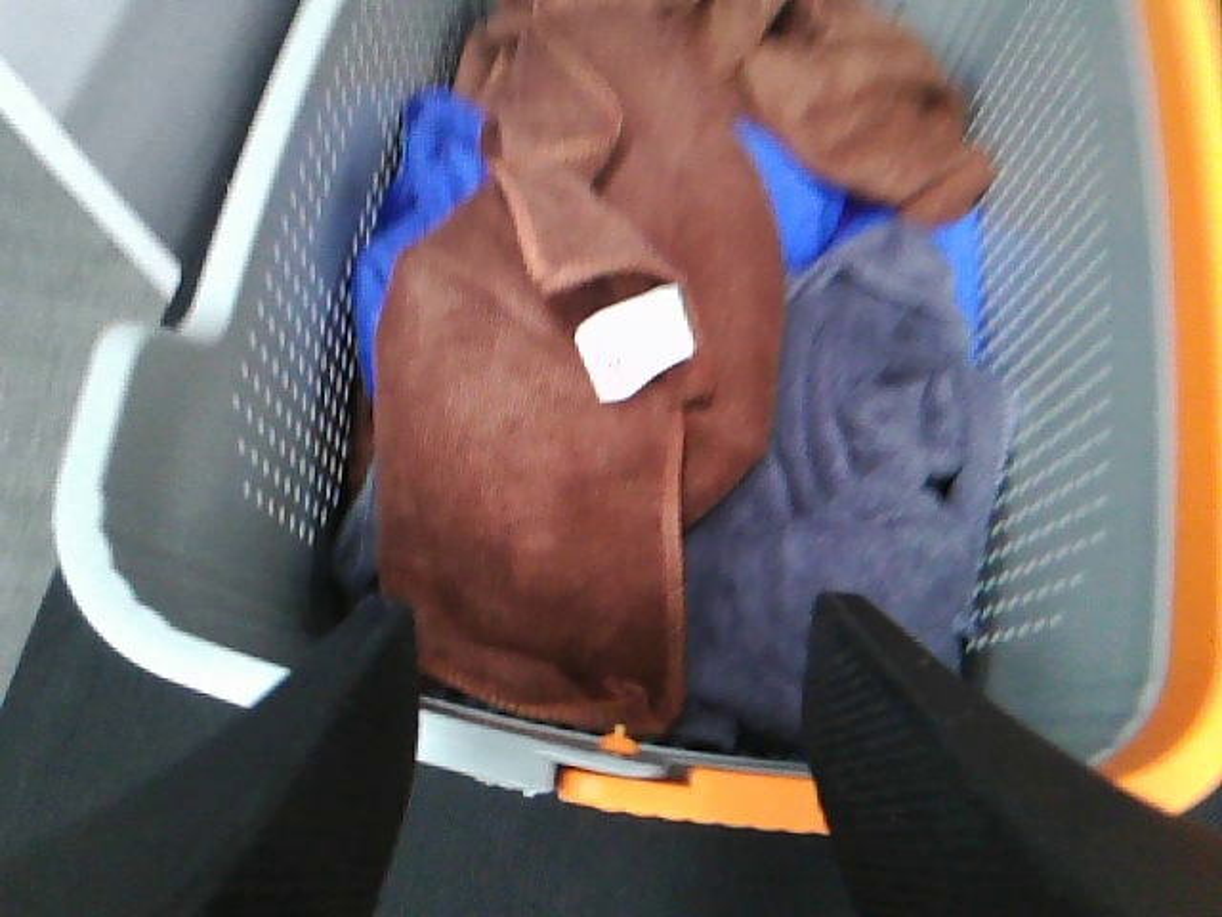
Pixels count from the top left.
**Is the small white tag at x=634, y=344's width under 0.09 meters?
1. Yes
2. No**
1.

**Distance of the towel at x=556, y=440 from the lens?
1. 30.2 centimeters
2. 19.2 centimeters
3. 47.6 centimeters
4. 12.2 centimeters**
1.

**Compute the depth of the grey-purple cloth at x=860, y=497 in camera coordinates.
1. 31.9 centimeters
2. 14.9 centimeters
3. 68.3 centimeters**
1.

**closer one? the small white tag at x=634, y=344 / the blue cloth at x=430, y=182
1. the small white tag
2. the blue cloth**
1.

